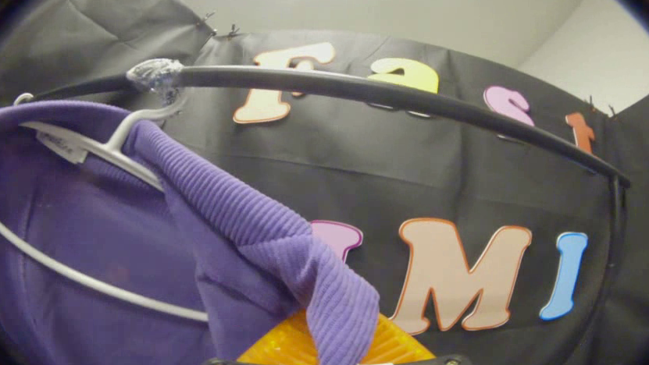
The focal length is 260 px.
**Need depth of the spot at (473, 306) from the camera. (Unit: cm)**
Close to 41.2 centimetres.

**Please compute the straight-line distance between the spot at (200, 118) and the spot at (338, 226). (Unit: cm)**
The distance is about 54.5 centimetres.

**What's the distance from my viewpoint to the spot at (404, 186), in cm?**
That's 52.4 centimetres.

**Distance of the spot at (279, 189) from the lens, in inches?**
I'd estimate 22.4 inches.

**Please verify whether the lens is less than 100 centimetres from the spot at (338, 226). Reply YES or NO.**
YES.

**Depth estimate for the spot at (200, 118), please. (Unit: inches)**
It's about 26.4 inches away.

